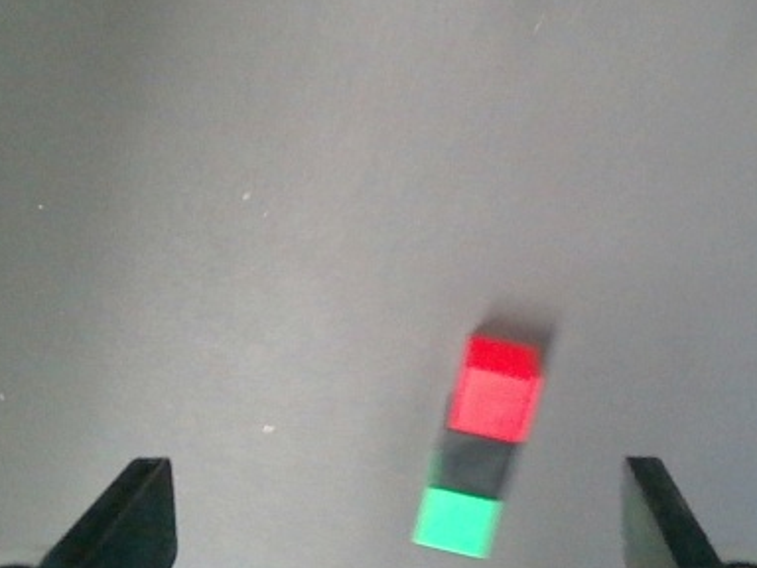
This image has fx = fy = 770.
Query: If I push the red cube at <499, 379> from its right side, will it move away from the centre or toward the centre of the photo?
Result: toward the centre
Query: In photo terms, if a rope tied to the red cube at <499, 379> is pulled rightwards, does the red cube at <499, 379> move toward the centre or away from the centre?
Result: away from the centre
